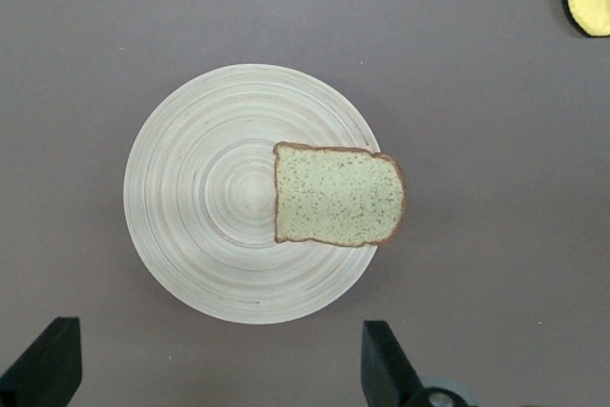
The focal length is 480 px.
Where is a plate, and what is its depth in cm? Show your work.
Location: (198, 180)
Edge pixels: (245, 322), (255, 64)
Apparent span = sqrt((255 - 245)^2 + (322 - 64)^2) = 258 px
Actual span ≈ 29.9 cm
Distance from the camera = focal length * actual span / apparent span = 480 * 29.9 / 258 = 55.6 cm
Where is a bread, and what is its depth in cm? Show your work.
Location: (341, 196)
Edge pixels: (276, 191), (404, 200)
Apparent span = sqrt((404 - 276)^2 + (200 - 191)^2) = 128 px
Actual span ≈ 13.9 cm
Distance from the camera = focal length * actual span / apparent span = 480 * 13.9 / 128 = 52.1 cm
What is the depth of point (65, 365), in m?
0.139
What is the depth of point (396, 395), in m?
0.114
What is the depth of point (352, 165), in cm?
51.2
